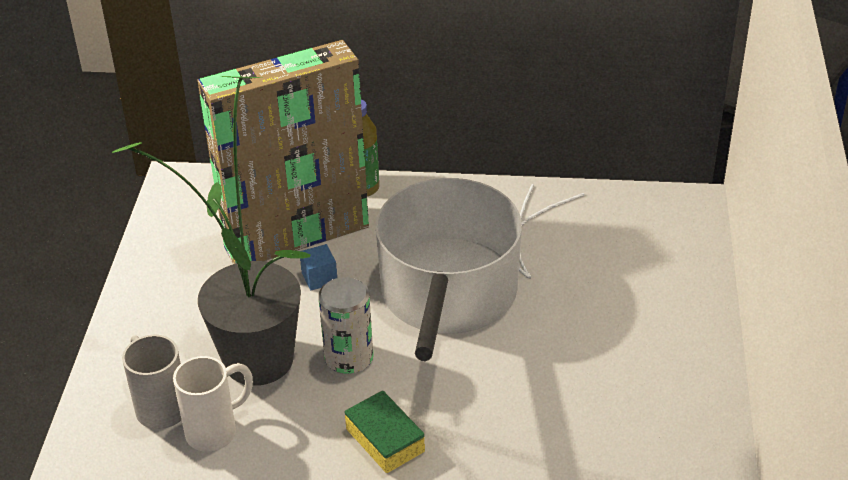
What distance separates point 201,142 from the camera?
2.476 meters

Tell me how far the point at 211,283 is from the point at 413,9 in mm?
681

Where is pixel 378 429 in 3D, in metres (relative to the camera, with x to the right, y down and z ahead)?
(-0.057, 0.236, 1.712)

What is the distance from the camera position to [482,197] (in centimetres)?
195.5

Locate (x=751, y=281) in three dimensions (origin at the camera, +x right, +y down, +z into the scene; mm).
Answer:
(431, 55, 1810)

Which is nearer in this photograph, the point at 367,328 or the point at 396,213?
the point at 367,328

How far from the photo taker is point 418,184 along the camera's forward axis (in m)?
1.945

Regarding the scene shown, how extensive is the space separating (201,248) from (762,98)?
827mm

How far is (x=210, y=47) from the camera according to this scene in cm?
233.6

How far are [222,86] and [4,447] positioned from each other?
4.418 ft

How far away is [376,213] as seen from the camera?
2075 millimetres

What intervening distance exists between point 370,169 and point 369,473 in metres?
0.542

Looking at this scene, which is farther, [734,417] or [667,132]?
[667,132]

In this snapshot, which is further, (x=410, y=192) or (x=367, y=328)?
(x=410, y=192)

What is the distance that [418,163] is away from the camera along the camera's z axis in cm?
246.3

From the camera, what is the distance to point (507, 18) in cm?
224.4

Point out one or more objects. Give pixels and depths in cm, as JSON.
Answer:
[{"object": "mug", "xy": [210, 407], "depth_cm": 168.5}, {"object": "sponge", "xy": [385, 431], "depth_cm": 170.9}]

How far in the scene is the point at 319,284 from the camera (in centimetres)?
195.1
